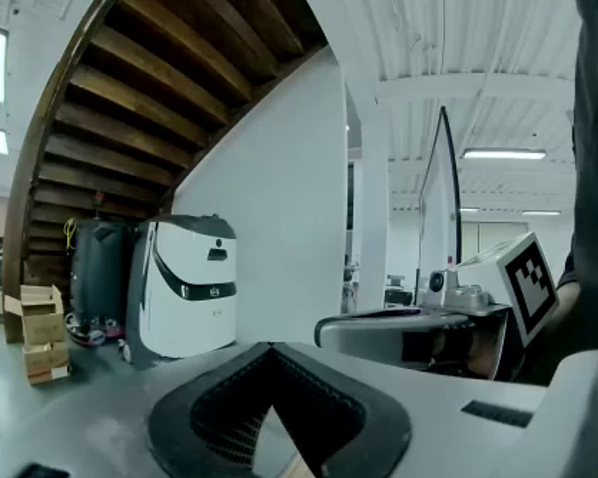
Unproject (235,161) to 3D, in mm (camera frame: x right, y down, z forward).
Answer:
(-543, -688, 1761)

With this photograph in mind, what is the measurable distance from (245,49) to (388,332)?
1809 millimetres

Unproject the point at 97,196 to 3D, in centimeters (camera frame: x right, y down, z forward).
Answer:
(-166.2, -36.3, 132.3)

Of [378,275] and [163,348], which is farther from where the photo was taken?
[378,275]

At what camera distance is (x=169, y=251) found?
1.097 m

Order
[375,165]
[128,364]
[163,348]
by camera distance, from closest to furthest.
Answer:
[163,348], [128,364], [375,165]

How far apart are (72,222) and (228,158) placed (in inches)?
60.22

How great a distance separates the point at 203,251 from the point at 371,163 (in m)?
1.883

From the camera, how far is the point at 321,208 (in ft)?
4.708

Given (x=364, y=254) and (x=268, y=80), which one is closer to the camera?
(x=268, y=80)

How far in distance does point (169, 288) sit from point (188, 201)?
3.888 ft

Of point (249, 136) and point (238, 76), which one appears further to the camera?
point (249, 136)

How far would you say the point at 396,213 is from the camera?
518.8cm

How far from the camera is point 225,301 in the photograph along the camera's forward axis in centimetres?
130.4

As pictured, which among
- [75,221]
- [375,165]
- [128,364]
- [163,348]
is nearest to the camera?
[163,348]

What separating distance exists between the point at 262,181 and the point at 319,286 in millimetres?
903

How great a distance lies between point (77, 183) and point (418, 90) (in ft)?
10.357

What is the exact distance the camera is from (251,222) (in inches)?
64.03

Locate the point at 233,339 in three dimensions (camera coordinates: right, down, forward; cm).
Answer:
(-45.9, 74.3, 143.8)

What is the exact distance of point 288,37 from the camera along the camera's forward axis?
4.093ft

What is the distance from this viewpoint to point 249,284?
1567mm

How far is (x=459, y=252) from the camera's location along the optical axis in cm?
59.0

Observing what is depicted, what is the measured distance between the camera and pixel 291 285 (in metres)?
1.447
